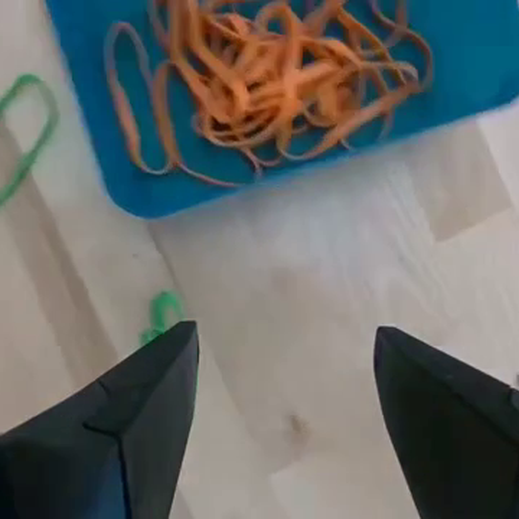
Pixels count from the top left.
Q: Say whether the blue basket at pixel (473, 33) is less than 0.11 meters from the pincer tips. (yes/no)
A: No
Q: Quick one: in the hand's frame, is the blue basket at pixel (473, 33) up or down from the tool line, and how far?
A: Up by 0.080 meters
